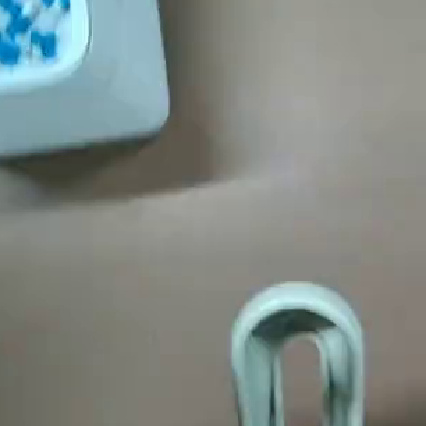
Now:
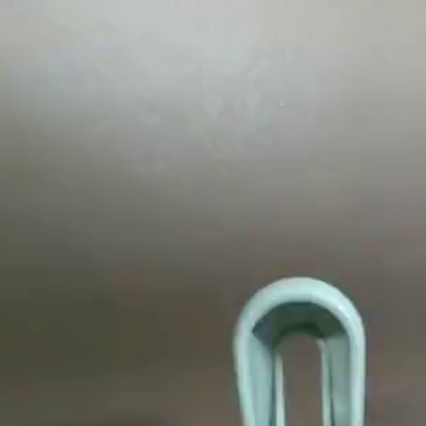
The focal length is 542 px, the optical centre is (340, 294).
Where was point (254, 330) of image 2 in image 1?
moved
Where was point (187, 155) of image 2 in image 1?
out of view
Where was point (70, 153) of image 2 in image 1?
out of view
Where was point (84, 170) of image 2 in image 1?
out of view
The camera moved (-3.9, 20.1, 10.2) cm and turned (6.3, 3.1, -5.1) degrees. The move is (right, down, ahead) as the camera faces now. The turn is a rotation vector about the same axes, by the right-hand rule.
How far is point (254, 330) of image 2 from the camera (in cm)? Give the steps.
Match in image 1: it moved, so can't triangulate
Depth ≈ 12.5 cm
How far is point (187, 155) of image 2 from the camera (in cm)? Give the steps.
Match in image 1: out of view, so can't triangulate
Depth ≈ 23.5 cm
